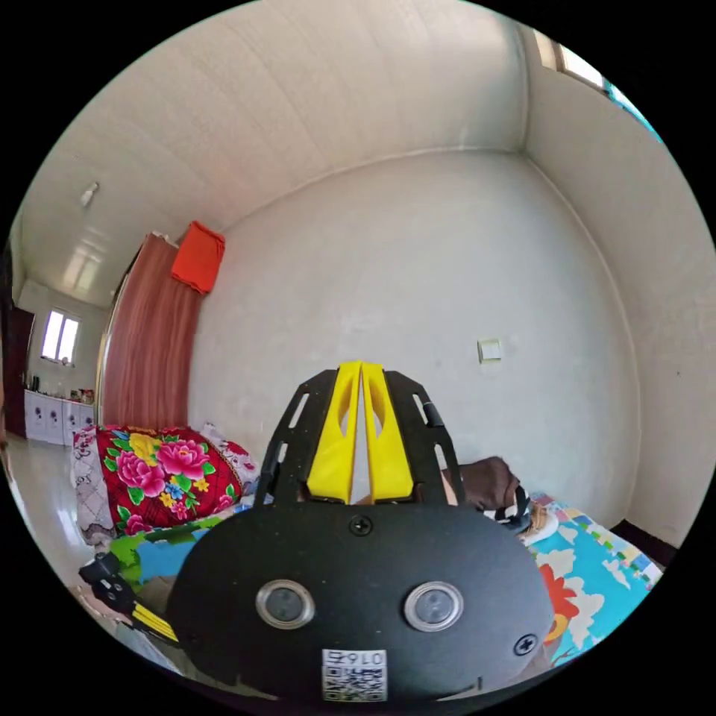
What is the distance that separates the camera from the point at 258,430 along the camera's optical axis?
1.216m

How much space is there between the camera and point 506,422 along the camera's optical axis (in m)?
0.869

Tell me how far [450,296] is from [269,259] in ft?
4.196

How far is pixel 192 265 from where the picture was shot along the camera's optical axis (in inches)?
49.17

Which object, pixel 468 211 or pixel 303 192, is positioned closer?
pixel 468 211

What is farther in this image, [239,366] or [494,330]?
[239,366]

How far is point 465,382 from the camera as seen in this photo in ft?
3.116

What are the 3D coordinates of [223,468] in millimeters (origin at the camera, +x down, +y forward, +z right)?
(571, 920, -755)

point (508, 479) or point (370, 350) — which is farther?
point (370, 350)

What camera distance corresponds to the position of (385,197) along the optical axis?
1182mm

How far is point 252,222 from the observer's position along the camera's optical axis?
1503 mm

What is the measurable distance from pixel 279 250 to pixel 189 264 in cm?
77.7

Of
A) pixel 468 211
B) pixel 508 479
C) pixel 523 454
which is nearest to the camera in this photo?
pixel 508 479

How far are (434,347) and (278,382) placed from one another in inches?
36.03

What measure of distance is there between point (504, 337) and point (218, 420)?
6.327ft

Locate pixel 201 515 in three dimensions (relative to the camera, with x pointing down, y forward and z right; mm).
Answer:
(707, 651, -746)

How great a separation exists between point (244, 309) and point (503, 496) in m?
1.798

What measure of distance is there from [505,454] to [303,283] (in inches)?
59.49

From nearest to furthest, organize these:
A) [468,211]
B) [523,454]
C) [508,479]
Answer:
[508,479]
[523,454]
[468,211]

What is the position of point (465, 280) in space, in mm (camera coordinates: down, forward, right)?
(-455, 1001, 571)

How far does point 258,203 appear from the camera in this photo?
4.849 feet

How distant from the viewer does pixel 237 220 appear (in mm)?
1597

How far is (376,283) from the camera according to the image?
112.1 cm
